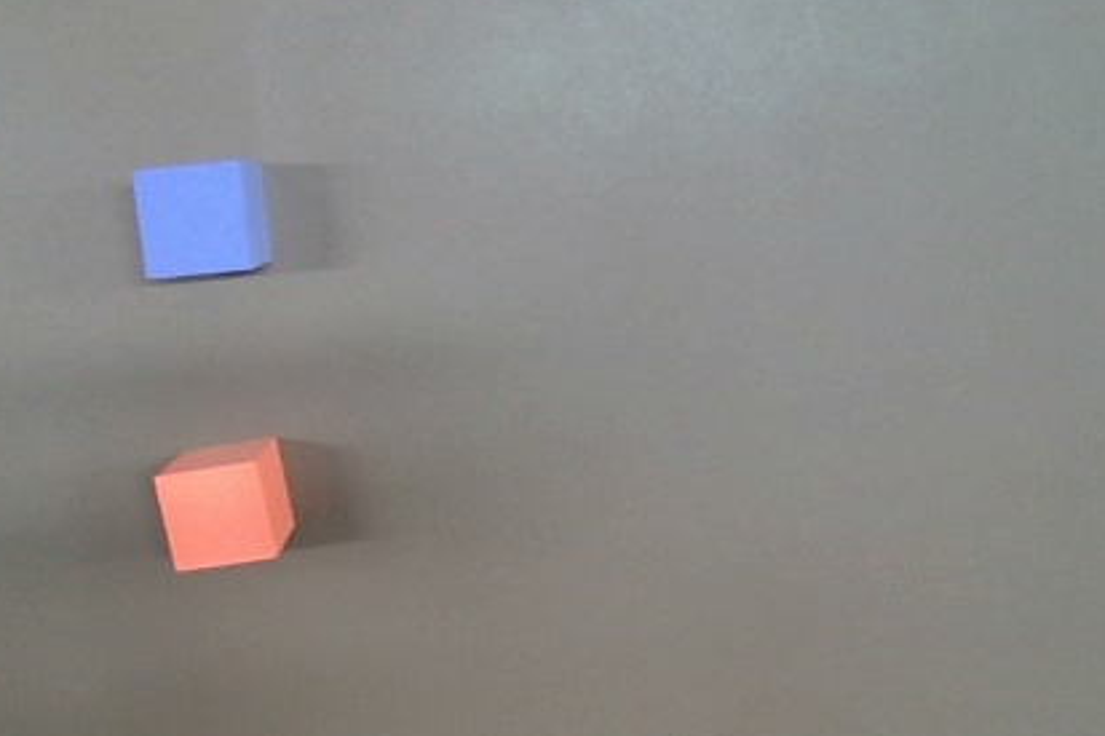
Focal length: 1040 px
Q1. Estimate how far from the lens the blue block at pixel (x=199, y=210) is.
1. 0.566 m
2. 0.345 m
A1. 1.

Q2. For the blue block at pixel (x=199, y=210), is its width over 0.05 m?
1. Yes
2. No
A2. 1.

